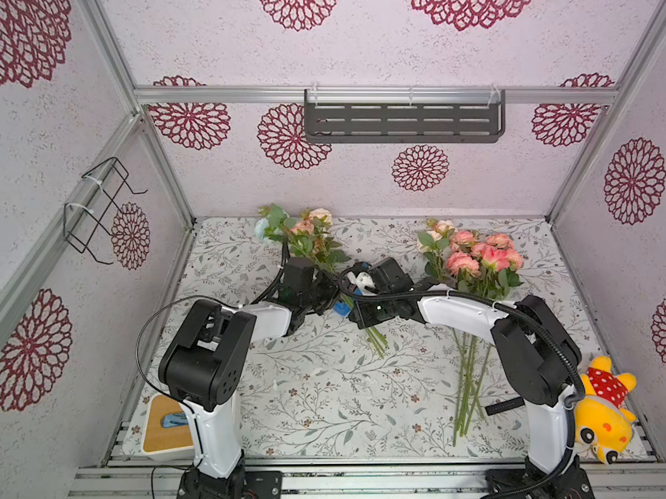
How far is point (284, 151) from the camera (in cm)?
109.4
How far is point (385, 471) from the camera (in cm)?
78.8
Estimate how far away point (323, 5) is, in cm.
81.2
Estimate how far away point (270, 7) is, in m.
0.82
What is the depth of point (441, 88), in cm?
95.0
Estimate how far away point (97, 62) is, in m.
0.85
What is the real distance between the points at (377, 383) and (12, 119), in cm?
84.9
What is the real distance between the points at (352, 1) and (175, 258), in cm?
87.1
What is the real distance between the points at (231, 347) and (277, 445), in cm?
40.3
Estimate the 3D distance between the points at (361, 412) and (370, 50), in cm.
81.9
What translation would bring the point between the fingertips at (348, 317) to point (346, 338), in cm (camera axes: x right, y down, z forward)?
-0.6, 6.0, 2.9
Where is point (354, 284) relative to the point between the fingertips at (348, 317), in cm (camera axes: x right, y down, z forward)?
1.4, -8.5, -5.4
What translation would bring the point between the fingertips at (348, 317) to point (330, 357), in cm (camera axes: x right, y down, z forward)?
-4.4, 9.7, -0.3
